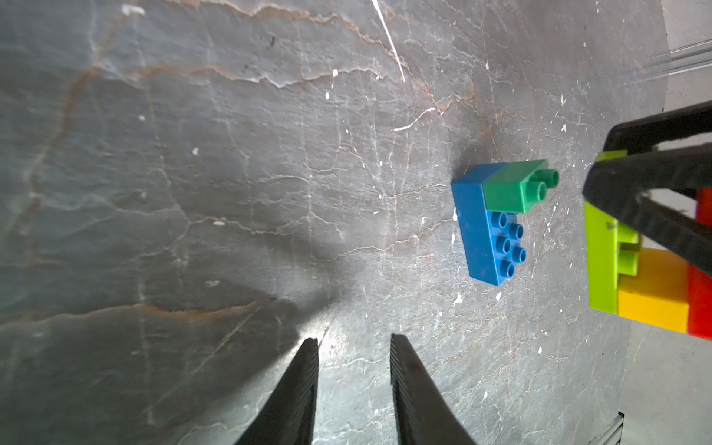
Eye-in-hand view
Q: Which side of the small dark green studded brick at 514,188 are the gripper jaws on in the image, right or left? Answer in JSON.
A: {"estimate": "left"}
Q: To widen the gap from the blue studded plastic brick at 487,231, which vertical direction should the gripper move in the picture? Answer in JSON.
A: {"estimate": "down"}
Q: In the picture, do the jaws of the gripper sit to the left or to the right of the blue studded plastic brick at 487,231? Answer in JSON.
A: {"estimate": "left"}
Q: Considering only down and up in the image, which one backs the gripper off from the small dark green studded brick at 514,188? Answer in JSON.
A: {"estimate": "down"}
